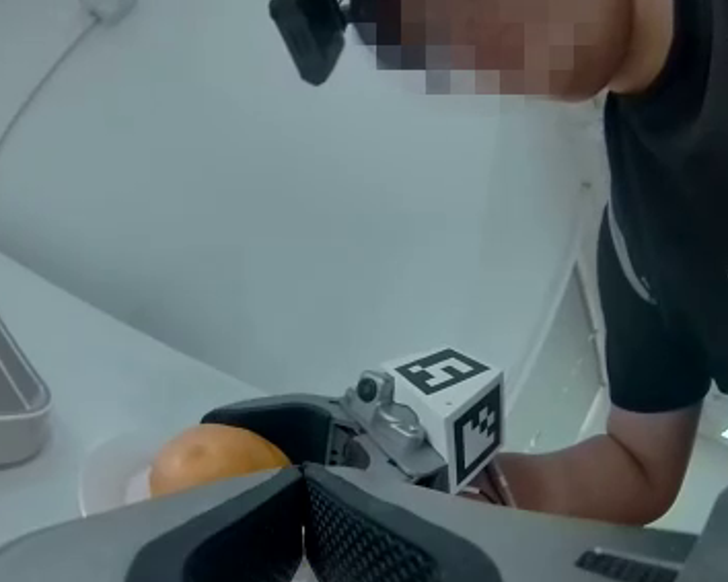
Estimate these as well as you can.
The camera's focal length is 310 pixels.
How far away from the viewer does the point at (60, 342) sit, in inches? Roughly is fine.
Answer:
10 in
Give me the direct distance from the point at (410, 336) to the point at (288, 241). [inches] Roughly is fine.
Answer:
20 in
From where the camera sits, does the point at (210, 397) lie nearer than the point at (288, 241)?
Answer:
Yep
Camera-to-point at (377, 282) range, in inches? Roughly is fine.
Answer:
35 in
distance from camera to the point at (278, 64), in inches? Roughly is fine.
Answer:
24 in
